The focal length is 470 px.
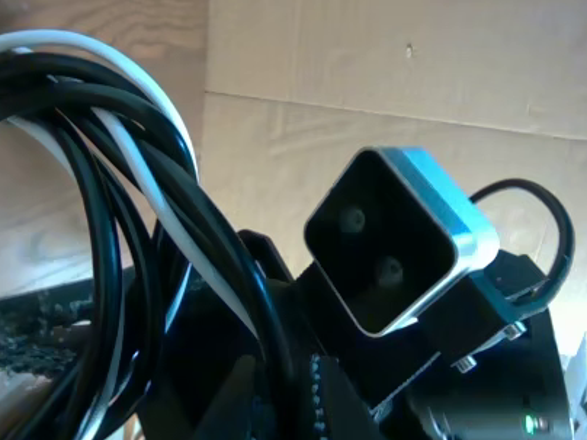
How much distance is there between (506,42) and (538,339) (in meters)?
0.74

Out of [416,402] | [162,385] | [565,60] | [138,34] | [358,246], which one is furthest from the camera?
[565,60]

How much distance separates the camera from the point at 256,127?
90.0cm

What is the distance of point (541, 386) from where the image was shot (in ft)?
0.58

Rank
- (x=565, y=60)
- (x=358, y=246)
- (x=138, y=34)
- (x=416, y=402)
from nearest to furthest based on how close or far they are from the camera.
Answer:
(x=358, y=246)
(x=416, y=402)
(x=138, y=34)
(x=565, y=60)

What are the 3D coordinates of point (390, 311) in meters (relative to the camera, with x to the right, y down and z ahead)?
(0.028, 0.026, 0.136)

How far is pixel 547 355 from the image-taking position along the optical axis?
17.6 cm

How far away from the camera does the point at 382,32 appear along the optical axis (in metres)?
0.81

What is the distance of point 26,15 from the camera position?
0.43 meters

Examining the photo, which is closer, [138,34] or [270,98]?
[138,34]

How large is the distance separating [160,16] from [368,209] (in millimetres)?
655

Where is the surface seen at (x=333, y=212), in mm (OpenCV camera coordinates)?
(12, -2, 144)

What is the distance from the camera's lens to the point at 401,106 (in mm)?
840

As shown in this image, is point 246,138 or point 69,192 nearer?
point 69,192

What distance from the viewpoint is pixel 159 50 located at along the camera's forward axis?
69.3 cm

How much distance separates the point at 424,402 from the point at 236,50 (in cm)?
79.3

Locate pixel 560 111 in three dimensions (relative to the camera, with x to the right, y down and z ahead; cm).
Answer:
(44.9, -18.4, 79.2)

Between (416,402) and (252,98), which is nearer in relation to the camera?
(416,402)

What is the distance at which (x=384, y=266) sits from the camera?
5.30 inches

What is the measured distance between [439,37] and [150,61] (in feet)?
1.56

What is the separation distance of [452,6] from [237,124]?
0.43 metres

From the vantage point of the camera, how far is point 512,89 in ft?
2.62
